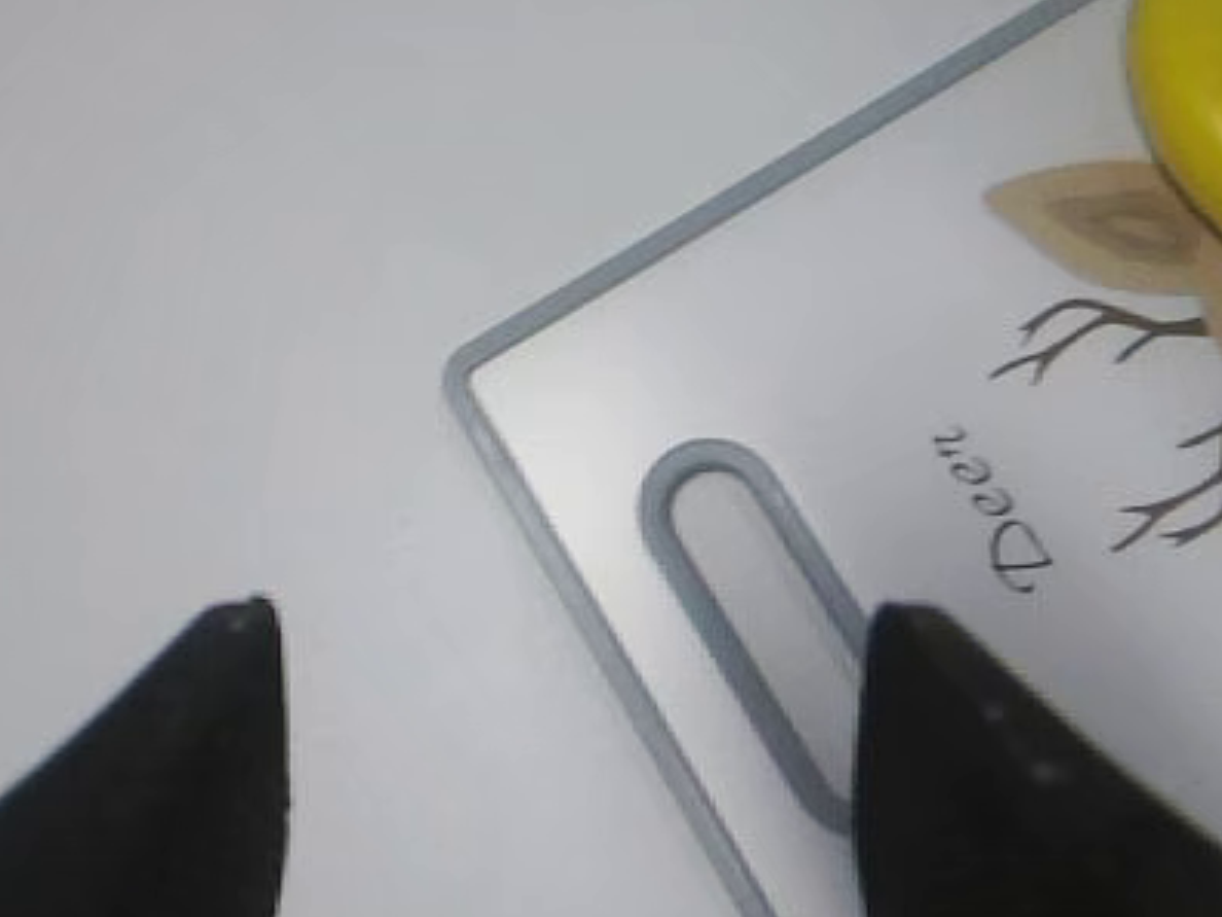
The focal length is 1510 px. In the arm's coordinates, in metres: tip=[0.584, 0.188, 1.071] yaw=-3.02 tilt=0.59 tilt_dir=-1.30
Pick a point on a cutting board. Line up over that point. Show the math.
Cutting board: at (948, 362)
Spot straight below the gripper: (661, 685)
Gap right in the image ~ 0.079 m
Gap up in the image ~ 0.086 m
Image right, in the arm's axes = (cos(yaw), sin(yaw)) = (cos(-3.02), sin(-3.02)) = (-0.993, -0.121)
Image up, in the arm's axes = (-sin(yaw), cos(yaw)) = (0.121, -0.993)
Move = gap right * image right + gap up * image up = 0.079 * (-0.993, -0.121) + 0.086 * (0.121, -0.993) = (-0.068, -0.095) m
Goal = tip + move = (0.584, 0.188) + (-0.068, -0.095) = (0.516, 0.093) m
Distance to move = sqrt((-0.068)**2 + (-0.095)**2) = 0.117 m
Lined up before the move (within 0.02 m)? 0.117 >= 0.02, so no
